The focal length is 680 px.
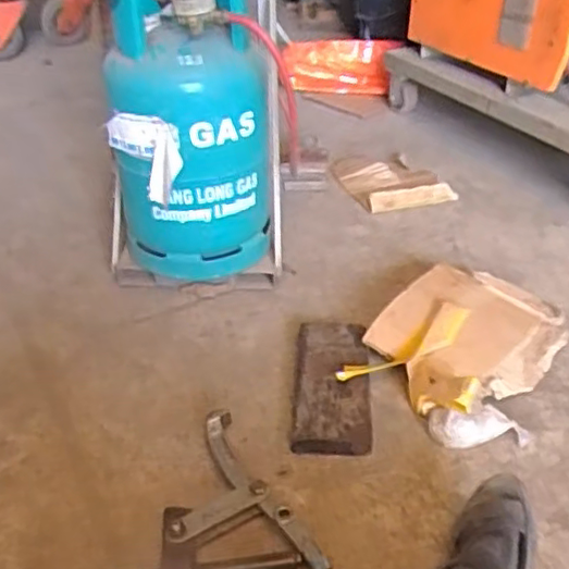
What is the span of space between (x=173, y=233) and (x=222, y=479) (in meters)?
0.516

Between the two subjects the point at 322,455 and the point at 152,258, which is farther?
the point at 152,258

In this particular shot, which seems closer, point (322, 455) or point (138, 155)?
point (322, 455)

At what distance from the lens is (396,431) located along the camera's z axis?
1.079m

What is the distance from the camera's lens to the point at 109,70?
1.185 metres

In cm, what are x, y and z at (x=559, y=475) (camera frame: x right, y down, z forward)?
(40.1, 28.0, 99.2)

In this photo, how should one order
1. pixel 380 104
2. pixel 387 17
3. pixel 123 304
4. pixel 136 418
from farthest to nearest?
pixel 387 17, pixel 380 104, pixel 123 304, pixel 136 418

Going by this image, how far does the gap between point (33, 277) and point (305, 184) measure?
69.5 centimetres

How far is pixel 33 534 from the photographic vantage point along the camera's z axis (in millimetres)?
915

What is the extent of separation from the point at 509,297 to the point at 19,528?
3.119ft

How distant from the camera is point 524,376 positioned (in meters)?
1.137

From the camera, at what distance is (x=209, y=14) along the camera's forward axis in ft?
3.631

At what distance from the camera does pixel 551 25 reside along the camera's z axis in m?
1.637

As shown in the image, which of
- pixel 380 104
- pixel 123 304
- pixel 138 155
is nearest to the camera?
pixel 138 155

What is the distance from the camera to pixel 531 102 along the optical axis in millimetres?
1770

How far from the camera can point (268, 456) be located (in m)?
1.029

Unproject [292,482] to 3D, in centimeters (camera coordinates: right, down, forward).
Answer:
(1.1, 29.0, 98.8)

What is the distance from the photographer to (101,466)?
1005mm

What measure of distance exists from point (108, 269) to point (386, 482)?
78.3 centimetres

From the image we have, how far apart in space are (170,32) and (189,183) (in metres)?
0.258

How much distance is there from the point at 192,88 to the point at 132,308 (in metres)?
0.449

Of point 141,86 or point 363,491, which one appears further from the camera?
point 141,86

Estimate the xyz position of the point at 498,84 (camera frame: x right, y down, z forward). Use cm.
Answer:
(57.7, -53.8, 187.0)
